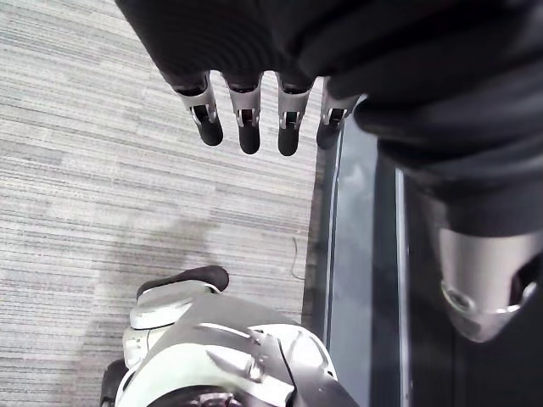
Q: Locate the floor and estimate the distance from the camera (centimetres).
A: (85, 170), 52.2 cm
